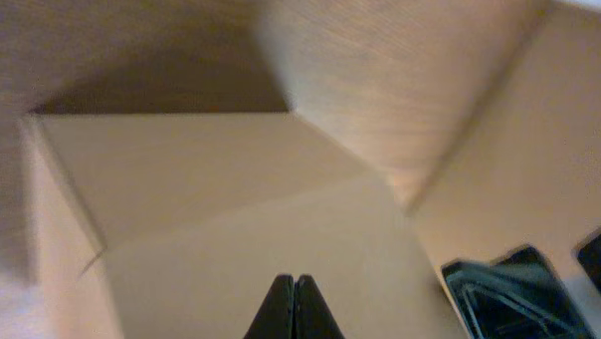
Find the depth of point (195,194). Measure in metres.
0.153 m

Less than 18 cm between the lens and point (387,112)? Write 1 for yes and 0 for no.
0

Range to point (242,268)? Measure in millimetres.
139 mm

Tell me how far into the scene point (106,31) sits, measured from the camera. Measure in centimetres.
16.0 cm

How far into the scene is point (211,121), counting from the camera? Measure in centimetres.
22.5 cm

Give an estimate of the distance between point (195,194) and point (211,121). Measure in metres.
0.086 m

